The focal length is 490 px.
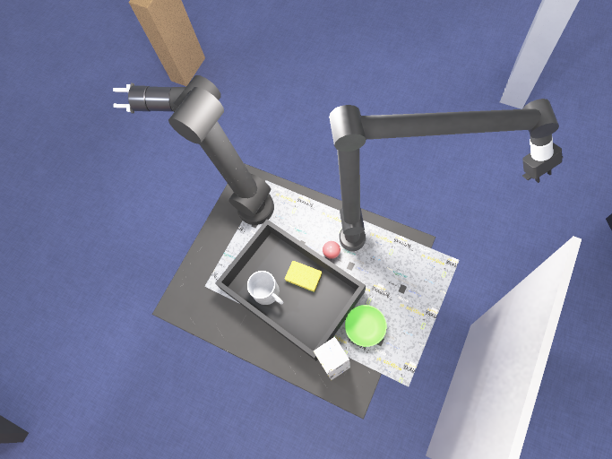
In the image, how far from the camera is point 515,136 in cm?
267.6

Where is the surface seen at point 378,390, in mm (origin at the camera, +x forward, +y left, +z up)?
(2263, -335, -743)

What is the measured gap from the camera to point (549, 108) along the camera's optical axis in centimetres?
114.2

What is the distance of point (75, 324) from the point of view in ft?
8.275

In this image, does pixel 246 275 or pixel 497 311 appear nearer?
pixel 246 275

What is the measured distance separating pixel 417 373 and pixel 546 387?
0.570m

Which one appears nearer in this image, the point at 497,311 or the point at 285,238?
the point at 285,238

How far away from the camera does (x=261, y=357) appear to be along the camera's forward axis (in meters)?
1.481

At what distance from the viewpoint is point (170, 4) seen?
2.595 metres

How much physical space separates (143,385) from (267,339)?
1177mm

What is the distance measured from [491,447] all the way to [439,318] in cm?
116.5

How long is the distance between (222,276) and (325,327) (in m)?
0.353

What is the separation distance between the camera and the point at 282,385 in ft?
7.588

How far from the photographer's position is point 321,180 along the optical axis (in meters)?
2.691

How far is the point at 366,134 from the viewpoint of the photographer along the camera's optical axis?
984mm

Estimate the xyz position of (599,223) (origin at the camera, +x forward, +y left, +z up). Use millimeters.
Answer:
(2450, -1485, 29)

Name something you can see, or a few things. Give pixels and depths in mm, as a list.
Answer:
- box (332, 358): 1262 mm
- sponge (303, 276): 1528 mm
- bowl (366, 325): 1479 mm
- mug (263, 287): 1552 mm
